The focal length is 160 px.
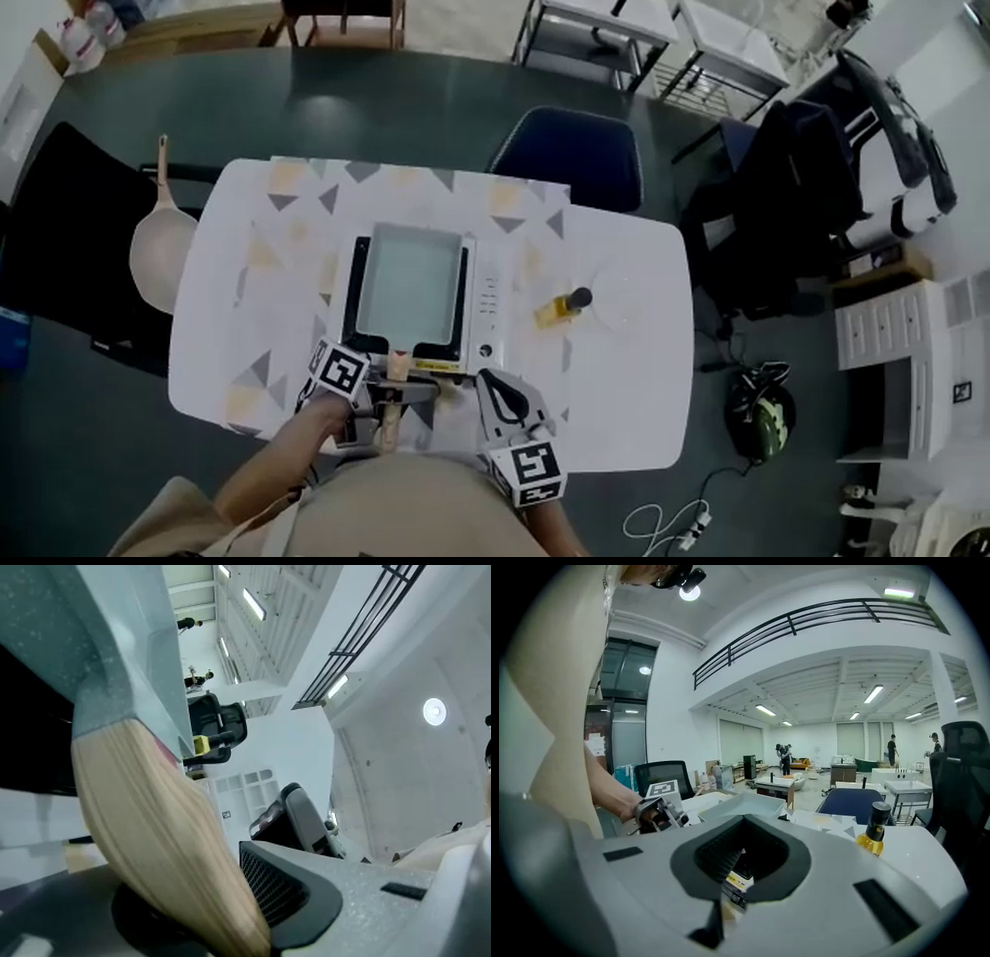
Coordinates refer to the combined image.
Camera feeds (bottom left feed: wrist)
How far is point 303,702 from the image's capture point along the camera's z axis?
3.59 meters

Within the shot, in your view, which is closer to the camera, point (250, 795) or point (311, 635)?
point (311, 635)

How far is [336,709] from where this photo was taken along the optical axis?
3.88 metres

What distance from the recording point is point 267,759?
321.2 cm

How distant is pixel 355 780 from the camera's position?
420.7cm

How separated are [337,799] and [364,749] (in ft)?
5.85

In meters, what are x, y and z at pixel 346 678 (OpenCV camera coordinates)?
(2.357, -1.904, 3.309)

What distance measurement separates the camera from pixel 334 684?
10.314 feet

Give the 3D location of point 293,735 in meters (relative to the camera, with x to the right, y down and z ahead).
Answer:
(1.015, -0.541, 3.427)

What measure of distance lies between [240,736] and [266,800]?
2.13 meters

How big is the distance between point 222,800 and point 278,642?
9.591ft

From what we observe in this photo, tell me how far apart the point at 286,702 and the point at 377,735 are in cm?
245.3

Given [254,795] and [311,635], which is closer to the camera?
[311,635]

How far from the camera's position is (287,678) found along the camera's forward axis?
244.4 cm

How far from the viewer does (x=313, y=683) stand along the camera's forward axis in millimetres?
2941

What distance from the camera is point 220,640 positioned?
3.95 meters
